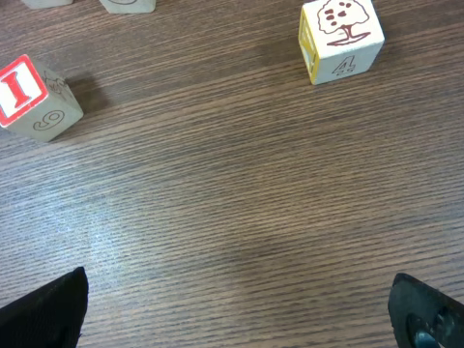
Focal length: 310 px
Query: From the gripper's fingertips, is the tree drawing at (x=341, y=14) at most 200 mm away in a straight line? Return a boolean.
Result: true
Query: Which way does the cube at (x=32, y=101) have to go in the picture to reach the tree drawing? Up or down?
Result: up
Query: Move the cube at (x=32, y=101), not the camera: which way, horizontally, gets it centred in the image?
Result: right
